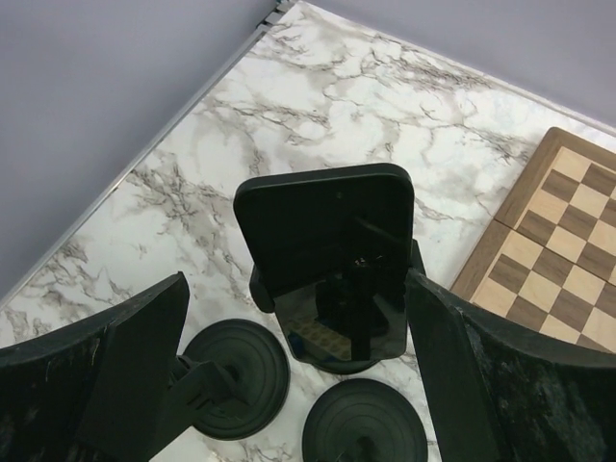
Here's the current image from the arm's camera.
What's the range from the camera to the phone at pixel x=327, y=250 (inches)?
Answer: Approx. 6.6 inches
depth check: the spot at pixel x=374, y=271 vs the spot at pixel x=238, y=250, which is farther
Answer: The spot at pixel x=238, y=250
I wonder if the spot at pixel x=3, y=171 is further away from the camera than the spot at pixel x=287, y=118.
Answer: No
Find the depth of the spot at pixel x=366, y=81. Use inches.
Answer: Approx. 19.7 inches
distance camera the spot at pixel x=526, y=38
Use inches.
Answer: Approx. 16.9 inches
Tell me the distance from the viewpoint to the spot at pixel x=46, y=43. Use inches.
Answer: Approx. 14.4 inches
